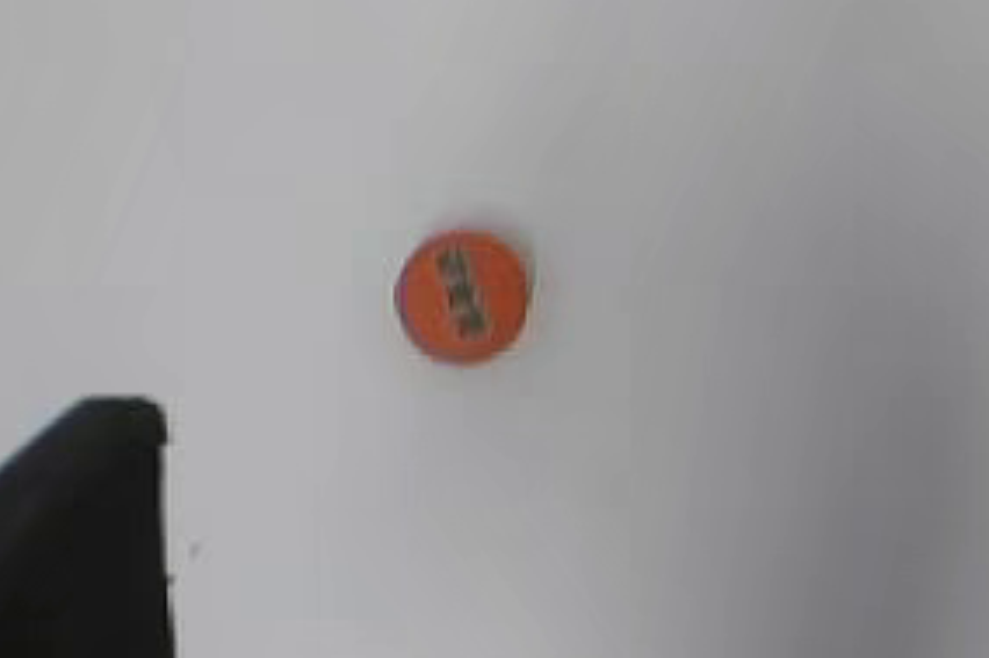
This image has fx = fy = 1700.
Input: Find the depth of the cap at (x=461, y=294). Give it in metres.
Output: 0.374 metres
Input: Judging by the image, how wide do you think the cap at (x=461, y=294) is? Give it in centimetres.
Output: 3.0 centimetres
